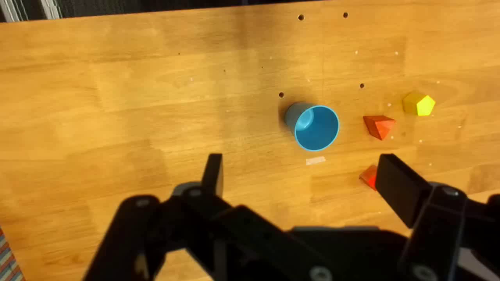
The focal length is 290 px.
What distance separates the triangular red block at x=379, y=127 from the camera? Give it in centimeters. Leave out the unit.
52.7
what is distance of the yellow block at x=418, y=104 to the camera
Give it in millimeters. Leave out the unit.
532
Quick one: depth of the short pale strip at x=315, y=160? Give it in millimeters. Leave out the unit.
566
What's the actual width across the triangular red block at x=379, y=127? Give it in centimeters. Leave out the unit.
5.6
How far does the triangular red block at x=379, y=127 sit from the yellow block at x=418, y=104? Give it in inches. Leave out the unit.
3.4
